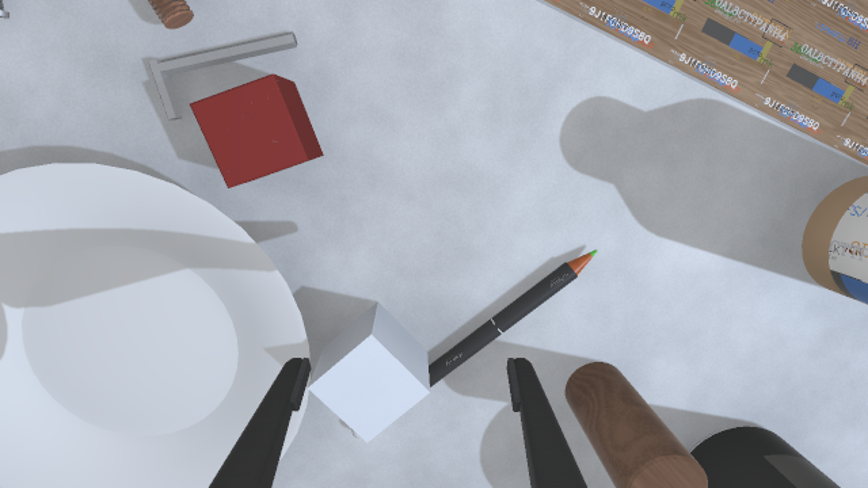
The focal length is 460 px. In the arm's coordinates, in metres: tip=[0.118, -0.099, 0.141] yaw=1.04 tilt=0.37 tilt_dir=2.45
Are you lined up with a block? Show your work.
Block: at (372, 373)
Spot straight below the gripper: (409, 273)
Offset right in the image ≈ -0.016 m
Offset up in the image ≈ -0.032 m
Image right, in the arm's axes = (cos(yaw), sin(yaw)) = (cos(1.04), sin(1.04)) = (0.506, 0.862)
Image up, in the arm's axes = (-sin(yaw), cos(yaw)) = (-0.862, 0.506)
Move = offset right · image right + offset up · image up = -0.016 · (0.506, 0.862) + (-0.032) · (-0.862, 0.506) = (0.019, -0.030) m
Target = tip + move = (0.118, -0.099) + (0.019, -0.030) = (0.137, -0.129) m
Distance to move = √(0.019² + (-0.030)²) = 0.036 m
Lined up (within 0.02 m)? 0.036 ≥ 0.02, so no
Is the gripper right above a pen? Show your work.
Pen: at (505, 319)
Spot straight below the gripper: (409, 273)
Offset right in the image ≈ 0.044 m
Offset up in the image ≈ -0.020 m
Image right, in the arm's axes = (cos(yaw), sin(yaw)) = (cos(1.04), sin(1.04)) = (0.506, 0.862)
Image up, in the arm's axes = (-sin(yaw), cos(yaw)) = (-0.862, 0.506)
Move = offset right · image right + offset up · image up = 0.044 · (0.506, 0.862) + (-0.020) · (-0.862, 0.506) = (0.040, 0.028) m
Target = tip + move = (0.118, -0.099) + (0.040, 0.028) = (0.158, -0.071) m
Distance to move = √(0.040² + 0.028²) = 0.049 m
Lined up (within 0.02 m)? 0.049 ≥ 0.02, so no
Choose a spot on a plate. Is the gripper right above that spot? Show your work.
Plate: at (130, 331)
Spot straight below the gripper: (409, 273)
Offset right in the image ≈ -0.131 m
Offset up in the image ≈ -0.024 m
Image right, in the arm's axes = (cos(yaw), sin(yaw)) = (cos(1.04), sin(1.04)) = (0.506, 0.862)
Image up, in the arm's axes = (-sin(yaw), cos(yaw)) = (-0.862, 0.506)
Move = offset right · image right + offset up · image up = -0.131 · (0.506, 0.862) + (-0.024) · (-0.862, 0.506) = (-0.046, -0.125) m
Target = tip + move = (0.118, -0.099) + (-0.046, -0.125) = (0.072, -0.224) m
Distance to move = √((-0.046)² + (-0.125)²) = 0.133 m
Lined up (within 0.02 m)? 0.133 ≥ 0.02, so no
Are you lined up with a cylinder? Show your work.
Cylinder: at (628, 433)
Spot straight below the gripper: (409, 273)
Offset right in the image ≈ 0.086 m
Offset up in the image ≈ -0.052 m
Image right, in the arm's axes = (cos(yaw), sin(yaw)) = (cos(1.04), sin(1.04)) = (0.506, 0.862)
Image up, in the arm's axes = (-sin(yaw), cos(yaw)) = (-0.862, 0.506)
Move = offset right · image right + offset up · image up = 0.086 · (0.506, 0.862) + (-0.052) · (-0.862, 0.506) = (0.088, 0.048) m
Target = tip + move = (0.118, -0.099) + (0.088, 0.048) = (0.206, -0.051) m
Distance to move = √(0.088² + 0.048²) = 0.100 m
Lined up (within 0.02 m)? 0.100 ≥ 0.02, so no
